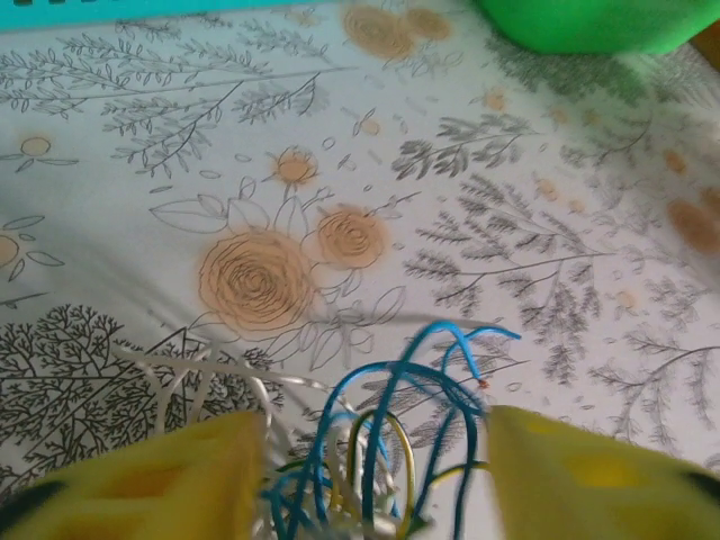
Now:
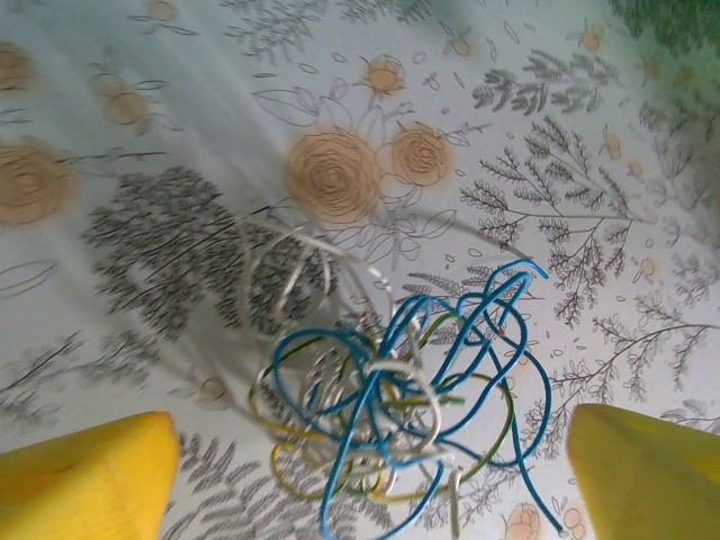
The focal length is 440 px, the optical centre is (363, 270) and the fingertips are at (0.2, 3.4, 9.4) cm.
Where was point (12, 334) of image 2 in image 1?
out of view
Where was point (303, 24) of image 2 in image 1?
[198, 133]
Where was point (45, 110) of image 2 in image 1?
out of view
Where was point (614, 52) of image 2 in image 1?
[519, 107]
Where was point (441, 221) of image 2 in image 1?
[390, 301]
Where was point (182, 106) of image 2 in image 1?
[64, 238]
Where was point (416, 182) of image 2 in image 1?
[353, 266]
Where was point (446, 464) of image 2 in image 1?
out of view
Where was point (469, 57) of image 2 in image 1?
[380, 135]
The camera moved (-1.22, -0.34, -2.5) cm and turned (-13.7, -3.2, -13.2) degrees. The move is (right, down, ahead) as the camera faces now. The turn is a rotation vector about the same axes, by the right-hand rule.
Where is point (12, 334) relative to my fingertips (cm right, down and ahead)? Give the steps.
In image 1: out of view, so can't triangulate
Estimated depth: about 13.0 cm
Right of the camera = (x - centre x) * depth / focal length = (12 - 363) * 13.0 / 440 = -10.4 cm
Down from the camera = (y - centre y) * depth / focal length = (334 - 270) * 13.0 / 440 = 1.9 cm
From the fingertips = (right, down, depth) - fingertips = (-10.4, 1.9, 13.0) - (0.2, 3.4, 9.4) = (-10.6, -1.5, 3.6) cm
Between the fingers? no
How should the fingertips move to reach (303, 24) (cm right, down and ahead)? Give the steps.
In image 1: (198, 133)
Lens distortion: small
With the camera's turn undone = (198, 133) rotated by (13.7, 3.2, 13.2) degrees = (259, -26)
Shift in y = -26 - 24 = -50 px
Pixels from centre = -26 - 270 = -296 px
Depth = (focal length * move down - pixels from centre * move ahead) / shift = (440 * (-0.34) - (-296) * (-2.5)) / (-50) = (-149.6 - 740) / (-50) = -889.6 / (-50) = 17.8 cm
Right of the camera: about -2.5 cm
Down from the camera: about -10.1 cm
From the fingertips = (right, down, depth) - fingertips = (-2.5, -10.1, 17.8) - (0.2, 3.4, 9.4) = (-2.7, -13.5, 8.4) cm
Between the fingers? no
